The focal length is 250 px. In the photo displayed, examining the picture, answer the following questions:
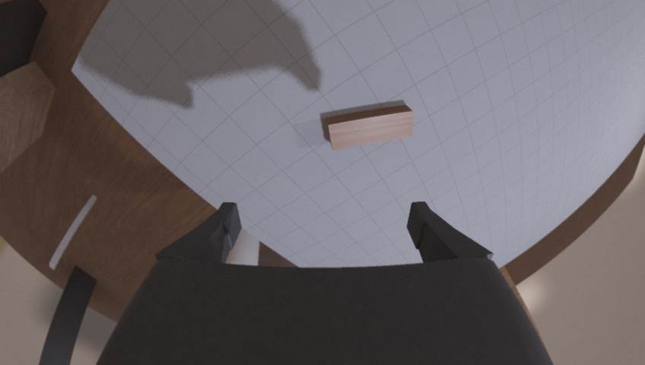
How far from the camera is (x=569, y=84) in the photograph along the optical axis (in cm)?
22.3

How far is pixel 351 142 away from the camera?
0.782ft

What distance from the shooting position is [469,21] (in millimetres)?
183

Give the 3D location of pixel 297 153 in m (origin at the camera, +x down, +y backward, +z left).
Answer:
(-0.030, -0.260, 0.026)

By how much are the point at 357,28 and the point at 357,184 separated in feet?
0.568

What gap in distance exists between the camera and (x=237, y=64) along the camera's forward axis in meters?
0.196

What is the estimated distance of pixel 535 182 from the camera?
33.9 centimetres

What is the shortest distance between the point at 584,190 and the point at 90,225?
265.8 centimetres

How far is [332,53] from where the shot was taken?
0.657ft

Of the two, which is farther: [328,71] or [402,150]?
[402,150]

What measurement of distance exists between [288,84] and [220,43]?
0.243 ft

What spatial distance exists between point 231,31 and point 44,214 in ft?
8.478

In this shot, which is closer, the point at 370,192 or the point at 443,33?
the point at 443,33

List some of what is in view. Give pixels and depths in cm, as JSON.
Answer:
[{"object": "block", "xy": [370, 126], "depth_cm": 23.0}]

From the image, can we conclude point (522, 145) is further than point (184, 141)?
Yes

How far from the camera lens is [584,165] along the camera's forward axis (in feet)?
1.106

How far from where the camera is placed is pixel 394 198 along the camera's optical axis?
315mm

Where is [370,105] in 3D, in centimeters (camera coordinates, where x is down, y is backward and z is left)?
(-7.6, -23.5, -4.8)
